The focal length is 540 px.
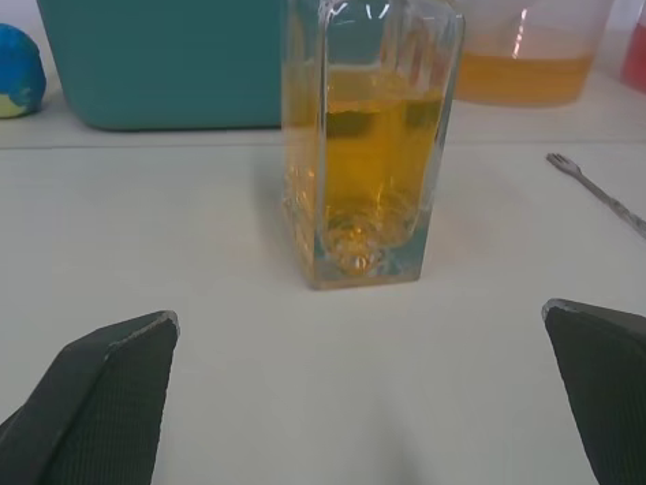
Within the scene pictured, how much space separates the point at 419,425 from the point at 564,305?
0.096 meters

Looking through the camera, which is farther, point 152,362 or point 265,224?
point 265,224

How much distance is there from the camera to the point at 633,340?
7.5 centimetres

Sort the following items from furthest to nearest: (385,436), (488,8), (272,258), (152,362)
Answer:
(488,8) → (272,258) → (385,436) → (152,362)

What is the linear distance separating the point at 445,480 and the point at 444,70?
0.146 metres

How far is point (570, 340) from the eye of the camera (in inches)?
3.69

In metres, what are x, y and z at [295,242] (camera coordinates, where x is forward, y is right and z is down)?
(0.266, -0.014, 0.000)

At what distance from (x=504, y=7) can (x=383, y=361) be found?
1.115 feet

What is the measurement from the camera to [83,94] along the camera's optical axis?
0.347m

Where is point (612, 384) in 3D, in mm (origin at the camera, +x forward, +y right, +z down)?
(80, 43, 21)

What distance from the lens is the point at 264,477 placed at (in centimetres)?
15.9

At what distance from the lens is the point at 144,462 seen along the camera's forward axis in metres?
0.079

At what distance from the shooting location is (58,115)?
398 millimetres

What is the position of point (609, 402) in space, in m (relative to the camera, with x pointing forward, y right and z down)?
(0.080, 0.043, 0.024)

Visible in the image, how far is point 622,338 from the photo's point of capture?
0.078 m

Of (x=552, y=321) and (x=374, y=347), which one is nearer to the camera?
(x=552, y=321)

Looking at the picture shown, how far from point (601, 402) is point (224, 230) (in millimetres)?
220

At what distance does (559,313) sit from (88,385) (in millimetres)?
80

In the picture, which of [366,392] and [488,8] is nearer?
[366,392]

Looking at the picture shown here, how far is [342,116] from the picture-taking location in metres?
0.208

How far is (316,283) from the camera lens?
23.7cm

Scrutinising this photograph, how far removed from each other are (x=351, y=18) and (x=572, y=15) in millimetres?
320

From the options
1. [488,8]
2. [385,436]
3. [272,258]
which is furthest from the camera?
[488,8]
